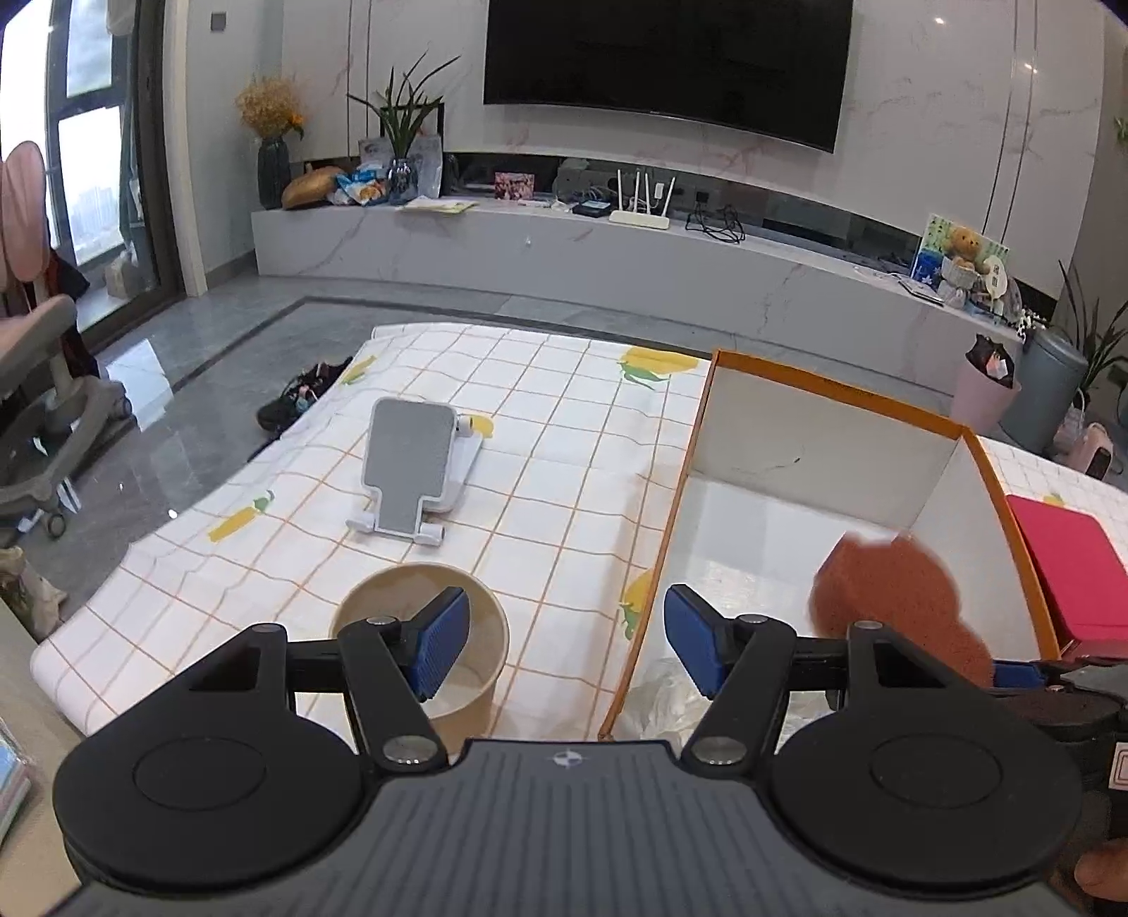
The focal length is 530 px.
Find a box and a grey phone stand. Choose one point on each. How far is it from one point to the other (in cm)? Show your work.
Box: pixel (832, 389), depth ≈ 34.6 cm
Grey phone stand: pixel (417, 473), depth ≈ 36.5 cm
Offset in the image plane ≈ 30.6 cm
Depth offset = 36.5 - 34.6 = 1.9 cm
Straight-line distance = sqrt(offset in the image plane^2 + depth offset^2) = sqrt(30.6^2 + 1.9^2) = 30.7 cm
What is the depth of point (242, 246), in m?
1.959
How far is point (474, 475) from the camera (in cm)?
42.4
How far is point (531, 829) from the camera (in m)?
0.048
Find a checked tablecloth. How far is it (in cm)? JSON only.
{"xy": [550, 438], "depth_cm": 46.7}
